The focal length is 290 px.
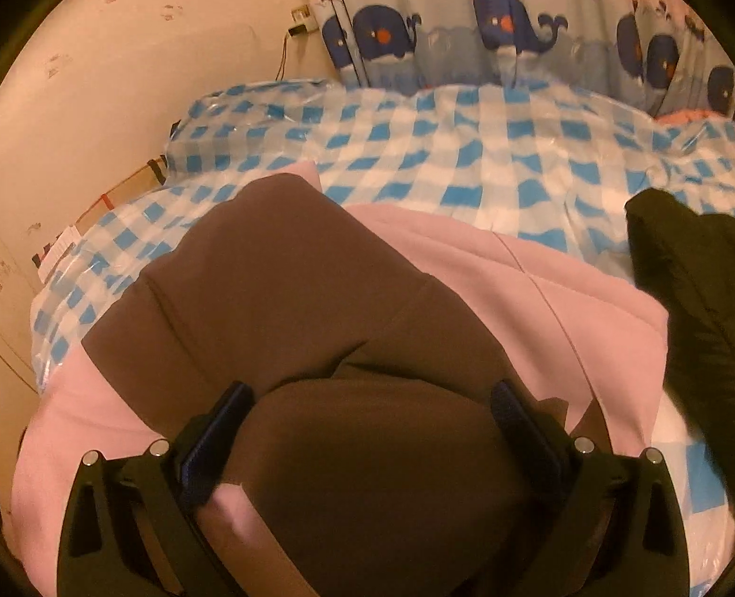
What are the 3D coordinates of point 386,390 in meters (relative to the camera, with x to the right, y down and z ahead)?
(0.007, 0.032, 0.098)

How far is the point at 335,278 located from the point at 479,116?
574 mm

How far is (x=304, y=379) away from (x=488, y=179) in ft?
1.33

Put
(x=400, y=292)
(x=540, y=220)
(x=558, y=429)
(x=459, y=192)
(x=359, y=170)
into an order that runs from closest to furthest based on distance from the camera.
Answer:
(x=558, y=429) < (x=400, y=292) < (x=540, y=220) < (x=459, y=192) < (x=359, y=170)

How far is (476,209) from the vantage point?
0.35 metres

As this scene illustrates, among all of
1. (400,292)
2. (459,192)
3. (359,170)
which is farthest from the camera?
(359,170)

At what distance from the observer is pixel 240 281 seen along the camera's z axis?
0.13 m

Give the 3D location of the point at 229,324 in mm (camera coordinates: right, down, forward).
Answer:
(-62, 12, 120)

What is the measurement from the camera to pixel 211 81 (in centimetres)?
81.0

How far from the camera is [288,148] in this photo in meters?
0.65

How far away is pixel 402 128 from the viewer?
1.845 ft

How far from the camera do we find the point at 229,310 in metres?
0.12

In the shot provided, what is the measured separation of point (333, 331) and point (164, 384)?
85 mm

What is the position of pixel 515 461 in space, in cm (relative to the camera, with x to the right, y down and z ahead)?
(4.8, 5.2, 7.4)

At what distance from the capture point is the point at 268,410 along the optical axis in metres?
0.09

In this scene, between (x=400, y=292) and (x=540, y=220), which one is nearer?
(x=400, y=292)

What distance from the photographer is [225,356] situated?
0.376 ft

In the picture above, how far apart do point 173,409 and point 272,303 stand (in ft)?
0.22

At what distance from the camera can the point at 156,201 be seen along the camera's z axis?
0.65 meters

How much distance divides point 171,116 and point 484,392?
1.25 metres

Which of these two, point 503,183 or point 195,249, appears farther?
point 503,183

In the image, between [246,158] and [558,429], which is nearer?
[558,429]

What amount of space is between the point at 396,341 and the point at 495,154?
17.89 inches
